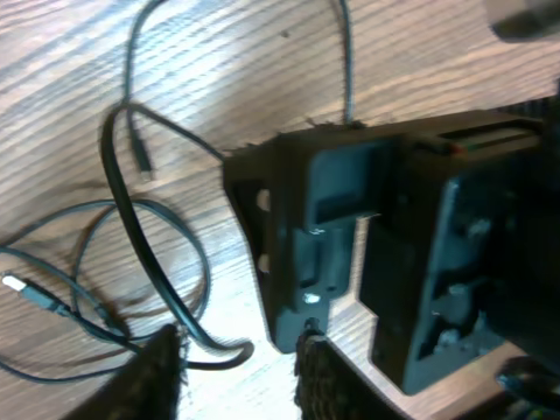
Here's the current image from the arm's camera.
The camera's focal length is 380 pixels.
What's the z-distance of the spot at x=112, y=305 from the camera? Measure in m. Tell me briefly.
Roughly 0.278 metres.
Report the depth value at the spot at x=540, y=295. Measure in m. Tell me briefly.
Approximately 0.091 metres.
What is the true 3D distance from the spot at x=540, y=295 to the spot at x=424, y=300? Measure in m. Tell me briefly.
Roughly 0.027 metres in a straight line.
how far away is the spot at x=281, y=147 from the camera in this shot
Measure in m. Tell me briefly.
Around 0.088 metres.
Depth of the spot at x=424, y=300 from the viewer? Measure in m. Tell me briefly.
0.088 metres from the camera.
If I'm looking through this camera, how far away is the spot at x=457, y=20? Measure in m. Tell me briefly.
0.324 metres, roughly.
